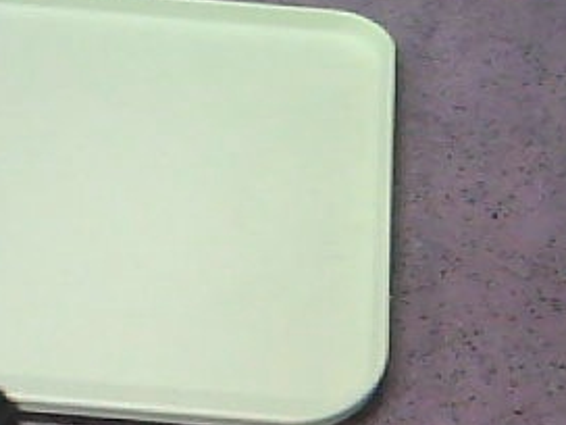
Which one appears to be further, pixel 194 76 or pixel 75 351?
pixel 194 76

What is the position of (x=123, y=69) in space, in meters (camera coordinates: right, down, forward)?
(-0.078, -0.070, 0.501)

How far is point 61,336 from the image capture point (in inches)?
14.77

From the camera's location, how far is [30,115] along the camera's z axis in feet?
1.55

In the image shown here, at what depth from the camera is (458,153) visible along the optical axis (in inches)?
18.28

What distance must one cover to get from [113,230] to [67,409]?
0.09 metres

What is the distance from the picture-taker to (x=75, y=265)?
40.2cm

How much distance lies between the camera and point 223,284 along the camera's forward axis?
1.301ft

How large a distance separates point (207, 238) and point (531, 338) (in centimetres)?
13.3

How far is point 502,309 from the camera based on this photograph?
1.287ft

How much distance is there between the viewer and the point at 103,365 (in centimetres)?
36.6

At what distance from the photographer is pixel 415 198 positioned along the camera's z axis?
1.443 feet

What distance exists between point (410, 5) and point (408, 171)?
0.479ft

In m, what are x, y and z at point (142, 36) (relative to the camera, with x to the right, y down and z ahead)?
(-0.072, -0.090, 0.524)

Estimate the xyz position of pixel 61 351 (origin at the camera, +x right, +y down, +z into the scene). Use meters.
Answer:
(-0.079, 0.049, 0.370)

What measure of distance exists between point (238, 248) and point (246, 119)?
0.09 metres

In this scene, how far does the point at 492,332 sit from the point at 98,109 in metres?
0.21

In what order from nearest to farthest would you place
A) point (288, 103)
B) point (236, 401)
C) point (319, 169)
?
point (236, 401)
point (319, 169)
point (288, 103)

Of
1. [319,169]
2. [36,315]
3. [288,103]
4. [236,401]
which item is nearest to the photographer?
[236,401]

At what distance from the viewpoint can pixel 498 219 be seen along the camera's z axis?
43.1 cm

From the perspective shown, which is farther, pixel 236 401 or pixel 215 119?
pixel 215 119

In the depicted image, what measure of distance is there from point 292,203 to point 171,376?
0.10 m

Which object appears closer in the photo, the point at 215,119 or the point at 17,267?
the point at 17,267
